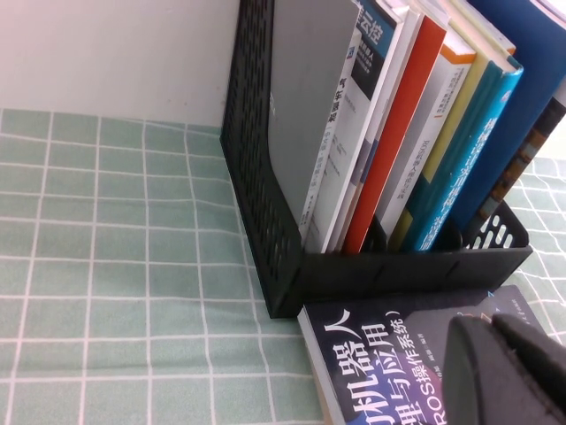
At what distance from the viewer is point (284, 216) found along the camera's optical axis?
471 mm

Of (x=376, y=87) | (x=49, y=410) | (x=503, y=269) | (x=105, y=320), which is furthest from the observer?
(x=503, y=269)

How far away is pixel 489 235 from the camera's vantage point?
603mm

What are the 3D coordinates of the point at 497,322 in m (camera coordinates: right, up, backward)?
(0.043, -0.021, -0.109)

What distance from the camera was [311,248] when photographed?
469mm

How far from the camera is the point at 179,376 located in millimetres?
436

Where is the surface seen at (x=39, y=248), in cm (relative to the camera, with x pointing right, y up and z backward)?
(-22.1, -2.8, -49.0)

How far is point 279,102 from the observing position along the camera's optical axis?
45.7cm

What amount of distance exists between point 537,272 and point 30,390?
57.1cm

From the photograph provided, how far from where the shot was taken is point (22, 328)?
0.432 metres

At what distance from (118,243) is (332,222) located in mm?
216

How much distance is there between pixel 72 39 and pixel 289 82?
264 millimetres

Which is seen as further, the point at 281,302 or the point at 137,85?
the point at 137,85

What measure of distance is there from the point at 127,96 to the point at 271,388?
0.368 meters

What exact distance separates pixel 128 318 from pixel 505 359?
1.356ft

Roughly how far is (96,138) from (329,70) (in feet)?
1.134

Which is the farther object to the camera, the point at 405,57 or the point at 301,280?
the point at 301,280

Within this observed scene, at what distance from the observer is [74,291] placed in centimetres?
46.9

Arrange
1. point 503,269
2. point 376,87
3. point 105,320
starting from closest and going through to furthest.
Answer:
point 376,87 < point 105,320 < point 503,269

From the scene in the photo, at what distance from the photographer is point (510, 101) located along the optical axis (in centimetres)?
43.2

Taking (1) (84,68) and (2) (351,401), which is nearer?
(2) (351,401)

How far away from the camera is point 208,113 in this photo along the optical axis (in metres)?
0.661

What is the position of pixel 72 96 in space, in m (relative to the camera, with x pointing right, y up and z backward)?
(-0.235, 0.135, -0.604)
